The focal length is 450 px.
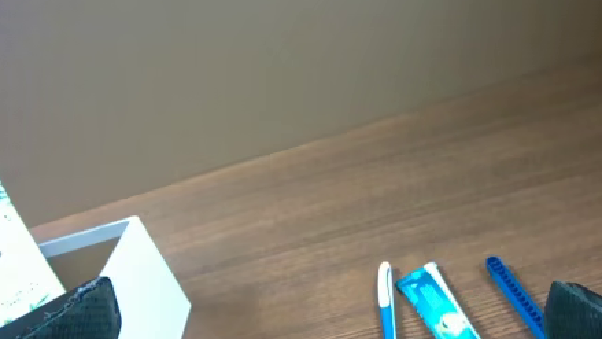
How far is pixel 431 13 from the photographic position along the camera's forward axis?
550mm

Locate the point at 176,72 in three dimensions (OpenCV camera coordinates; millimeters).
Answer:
(-161, -127, 587)

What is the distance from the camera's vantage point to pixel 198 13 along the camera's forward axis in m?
0.55

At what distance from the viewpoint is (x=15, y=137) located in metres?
0.63

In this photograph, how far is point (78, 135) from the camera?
629 mm

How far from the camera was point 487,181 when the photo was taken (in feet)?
1.36

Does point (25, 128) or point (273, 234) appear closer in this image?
point (273, 234)

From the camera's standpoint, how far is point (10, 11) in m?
0.55

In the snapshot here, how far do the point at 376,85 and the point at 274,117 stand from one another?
14.6cm

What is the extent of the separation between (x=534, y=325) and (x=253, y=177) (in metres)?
0.39

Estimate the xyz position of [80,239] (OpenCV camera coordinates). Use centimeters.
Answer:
(-17.4, 5.5, 37.5)

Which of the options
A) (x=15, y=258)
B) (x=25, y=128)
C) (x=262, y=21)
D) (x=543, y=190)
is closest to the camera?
(x=15, y=258)

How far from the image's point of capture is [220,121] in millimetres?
621

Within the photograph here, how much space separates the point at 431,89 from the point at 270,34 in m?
0.23

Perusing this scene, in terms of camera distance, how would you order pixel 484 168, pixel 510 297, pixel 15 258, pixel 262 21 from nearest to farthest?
pixel 510 297 < pixel 15 258 < pixel 484 168 < pixel 262 21

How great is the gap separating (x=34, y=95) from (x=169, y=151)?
0.18 metres

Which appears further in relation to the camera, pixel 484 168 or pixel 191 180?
pixel 191 180

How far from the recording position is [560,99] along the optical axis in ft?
1.64

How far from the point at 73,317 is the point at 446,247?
1.057 feet

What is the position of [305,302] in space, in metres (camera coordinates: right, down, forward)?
(0.004, 0.106, 0.365)

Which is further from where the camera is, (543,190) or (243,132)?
(243,132)

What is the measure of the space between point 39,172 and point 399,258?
21.07 inches

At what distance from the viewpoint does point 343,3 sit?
54.4 cm
